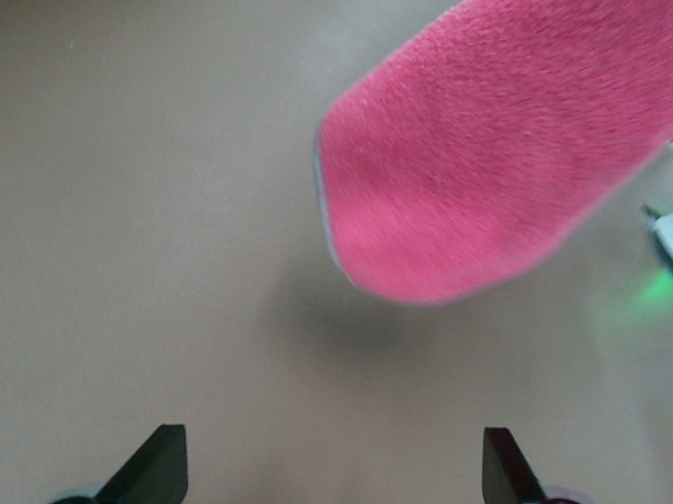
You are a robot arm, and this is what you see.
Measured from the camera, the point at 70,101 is 38.9 cm away.
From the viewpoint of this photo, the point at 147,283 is 33.2 cm away.
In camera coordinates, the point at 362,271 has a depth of 26.6 cm.
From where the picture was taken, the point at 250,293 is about 36.7 cm away.
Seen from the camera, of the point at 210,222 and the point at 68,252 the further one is the point at 210,222.
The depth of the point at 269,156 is 46.7 cm.
